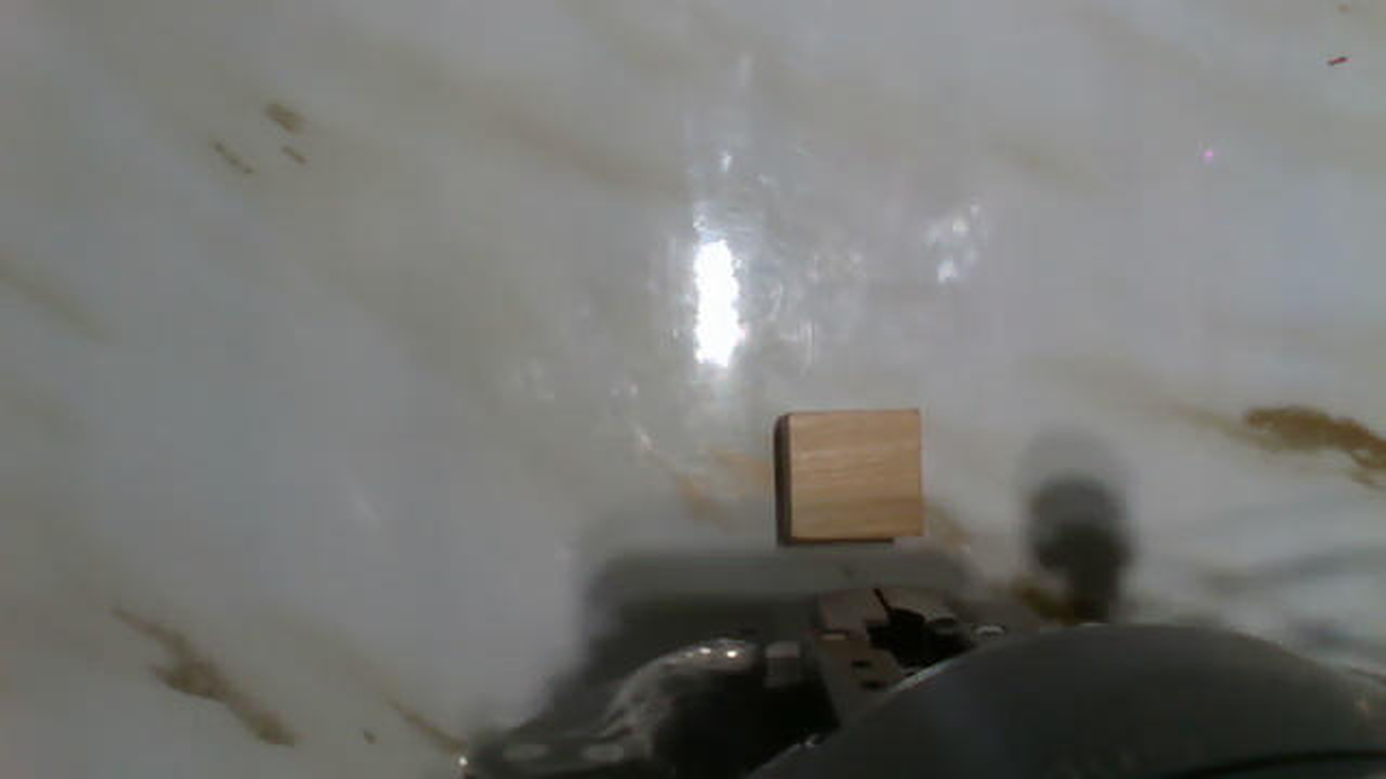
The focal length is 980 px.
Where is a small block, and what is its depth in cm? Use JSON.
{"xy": [850, 483], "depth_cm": 22.2}
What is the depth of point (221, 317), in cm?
25.1
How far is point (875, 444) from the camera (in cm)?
22.2
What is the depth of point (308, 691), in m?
0.247
